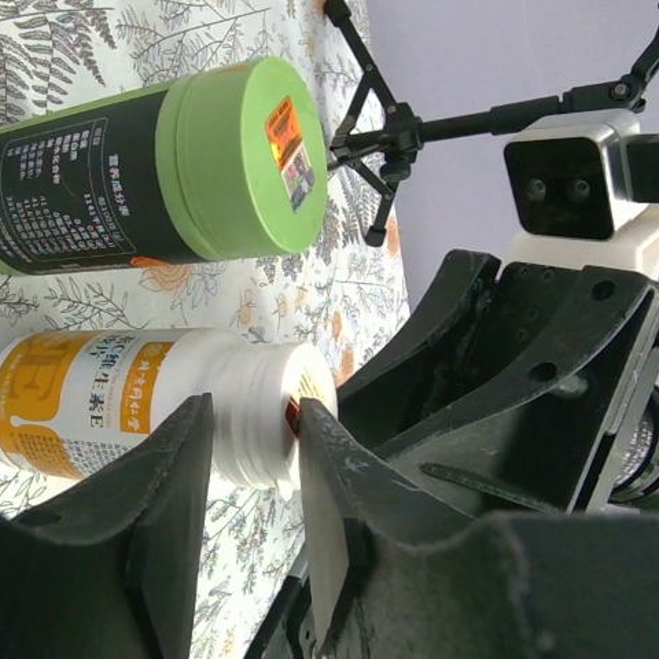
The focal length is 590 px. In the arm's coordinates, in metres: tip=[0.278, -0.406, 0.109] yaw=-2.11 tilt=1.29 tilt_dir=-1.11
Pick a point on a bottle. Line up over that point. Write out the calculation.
Bottle: at (162, 175)
Going straight down, the gripper lands at: (252, 410)
Gap right in the picture ≈ -0.020 m
Gap up in the picture ≈ 0.057 m
Picture right, in the arm's axes = (cos(yaw), sin(yaw)) = (cos(-2.11), sin(-2.11)) = (-0.513, -0.858)
Picture up, in the arm's axes = (-sin(yaw), cos(yaw)) = (0.858, -0.513)
Move = gap right * picture right + gap up * picture up = -0.020 * (-0.513, -0.858) + 0.057 * (0.858, -0.513) = (0.059, -0.012) m
Target = tip + move = (0.278, -0.406) + (0.059, -0.012) = (0.337, -0.418) m
Length of the move = sqrt(0.059^2 + (-0.012)^2) = 0.060 m
Lined up before moving (within 0.02 m)? 0.060 >= 0.02, so no
